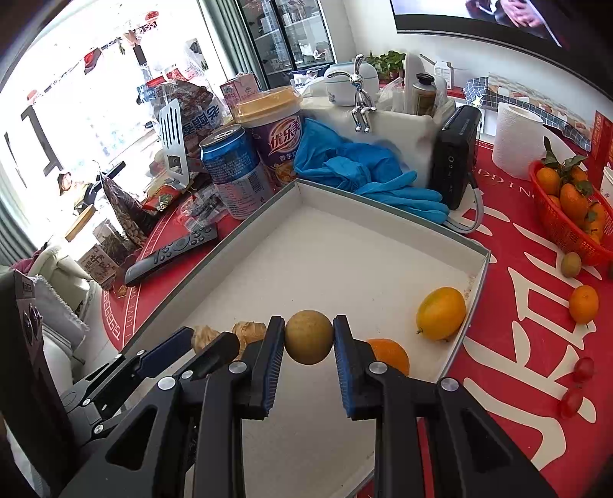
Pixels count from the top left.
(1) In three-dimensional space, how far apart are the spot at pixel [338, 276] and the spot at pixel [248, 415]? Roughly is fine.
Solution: About 15 cm.
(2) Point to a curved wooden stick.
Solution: I don't see a curved wooden stick.
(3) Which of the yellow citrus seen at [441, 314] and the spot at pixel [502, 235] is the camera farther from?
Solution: Farther: the spot at pixel [502, 235]
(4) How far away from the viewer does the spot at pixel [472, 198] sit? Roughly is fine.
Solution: It's about 23 cm away.
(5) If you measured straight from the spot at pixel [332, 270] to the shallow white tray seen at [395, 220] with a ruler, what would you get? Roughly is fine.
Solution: Around 7 cm.
